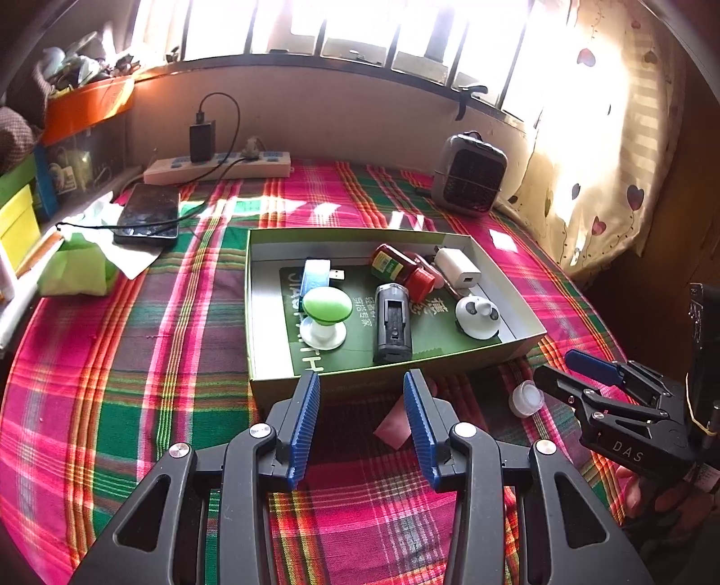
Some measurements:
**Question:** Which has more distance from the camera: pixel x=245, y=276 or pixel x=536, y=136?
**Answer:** pixel x=536, y=136

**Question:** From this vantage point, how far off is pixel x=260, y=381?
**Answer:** about 131 mm

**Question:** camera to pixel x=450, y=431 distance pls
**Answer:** about 77 mm

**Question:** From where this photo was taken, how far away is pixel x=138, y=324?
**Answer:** about 171 mm

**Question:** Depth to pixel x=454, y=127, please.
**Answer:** about 497 mm

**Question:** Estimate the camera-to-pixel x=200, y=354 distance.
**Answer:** about 170 mm

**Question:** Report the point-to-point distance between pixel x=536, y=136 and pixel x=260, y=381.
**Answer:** about 726 mm

